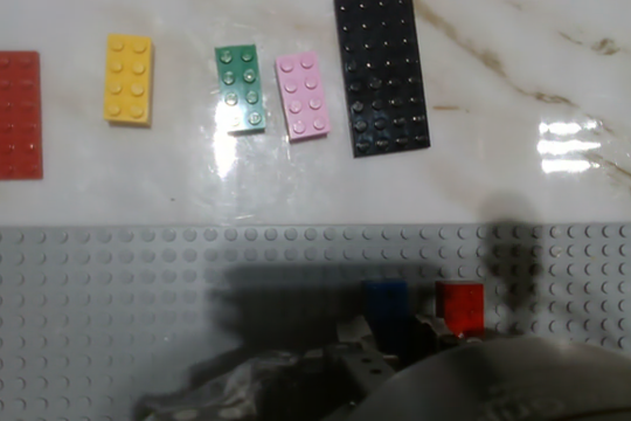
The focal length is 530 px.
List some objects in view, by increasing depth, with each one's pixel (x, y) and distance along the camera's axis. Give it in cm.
1. yellow lego brick: [129, 57], 19.8 cm
2. green lego brick: [240, 108], 20.5 cm
3. pink lego brick: [300, 85], 20.7 cm
4. red lego brick: [459, 304], 21.1 cm
5. black lego plate: [378, 39], 21.5 cm

